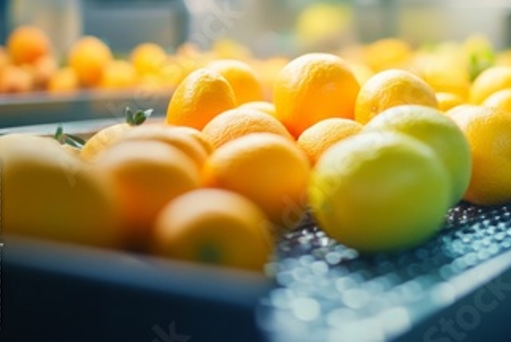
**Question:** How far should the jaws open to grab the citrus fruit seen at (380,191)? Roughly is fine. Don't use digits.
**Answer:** nine centimetres

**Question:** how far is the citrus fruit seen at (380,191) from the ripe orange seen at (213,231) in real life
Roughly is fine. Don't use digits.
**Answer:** ten centimetres

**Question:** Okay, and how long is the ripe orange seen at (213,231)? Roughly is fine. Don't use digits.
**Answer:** seven centimetres

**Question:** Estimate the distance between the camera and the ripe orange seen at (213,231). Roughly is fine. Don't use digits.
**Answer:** sixty-seven centimetres

